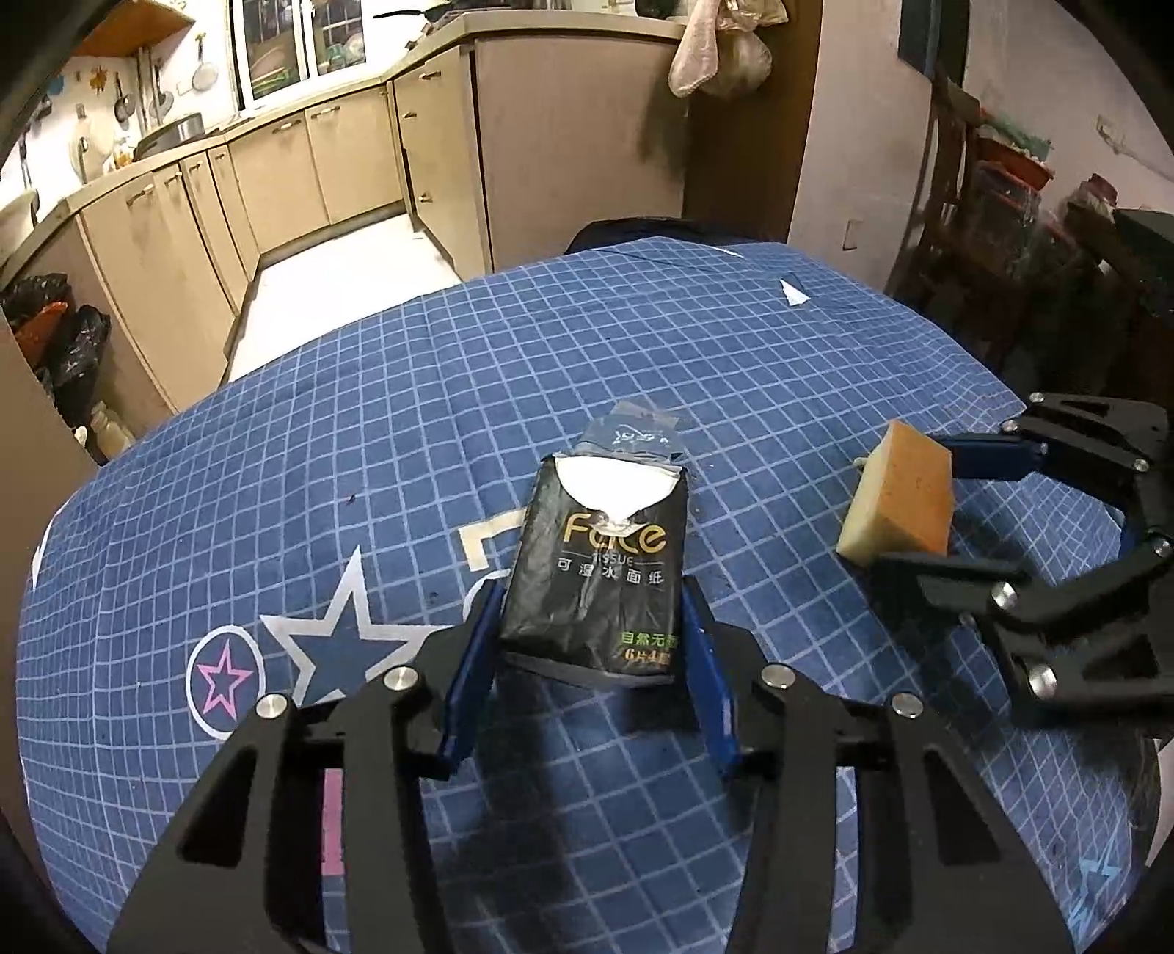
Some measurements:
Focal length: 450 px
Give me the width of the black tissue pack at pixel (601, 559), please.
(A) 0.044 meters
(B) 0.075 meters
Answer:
(A) 0.044 meters
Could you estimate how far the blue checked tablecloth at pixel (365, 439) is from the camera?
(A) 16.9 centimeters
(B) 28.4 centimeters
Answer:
(A) 16.9 centimeters
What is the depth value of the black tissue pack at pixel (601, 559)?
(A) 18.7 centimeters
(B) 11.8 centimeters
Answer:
(B) 11.8 centimeters
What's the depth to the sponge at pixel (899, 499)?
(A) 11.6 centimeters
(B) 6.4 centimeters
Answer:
(A) 11.6 centimeters
